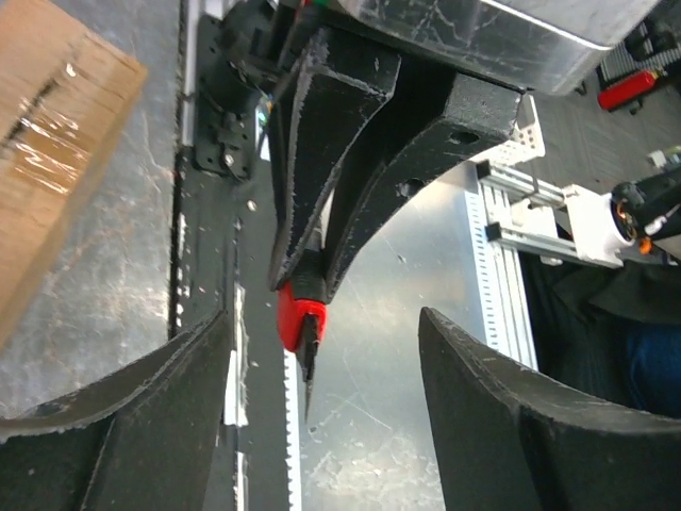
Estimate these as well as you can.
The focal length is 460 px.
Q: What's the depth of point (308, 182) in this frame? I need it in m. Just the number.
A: 0.152
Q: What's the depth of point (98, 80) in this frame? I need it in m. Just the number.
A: 0.269
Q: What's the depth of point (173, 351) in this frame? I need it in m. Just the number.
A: 0.101
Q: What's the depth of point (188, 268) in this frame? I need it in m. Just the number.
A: 0.445
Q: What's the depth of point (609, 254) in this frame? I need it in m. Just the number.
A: 0.916
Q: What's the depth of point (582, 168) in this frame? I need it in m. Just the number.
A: 2.999
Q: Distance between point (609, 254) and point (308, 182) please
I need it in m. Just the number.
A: 0.936
